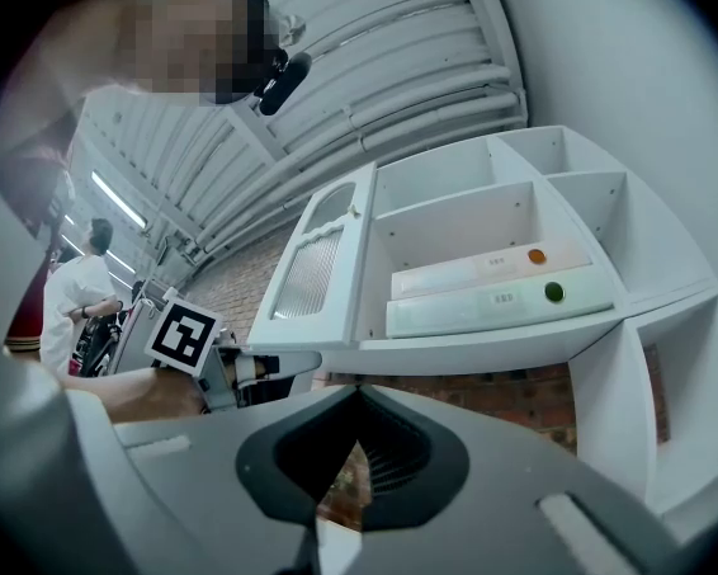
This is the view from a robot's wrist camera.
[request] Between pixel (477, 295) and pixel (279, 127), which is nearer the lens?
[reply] Pixel (477, 295)
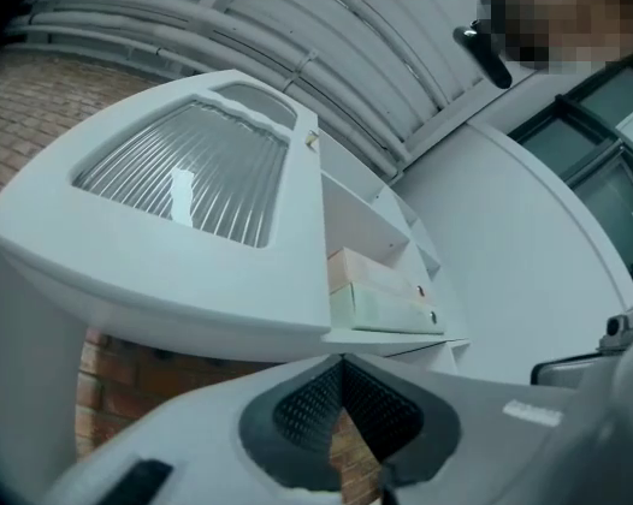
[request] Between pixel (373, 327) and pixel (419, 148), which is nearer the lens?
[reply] Pixel (373, 327)
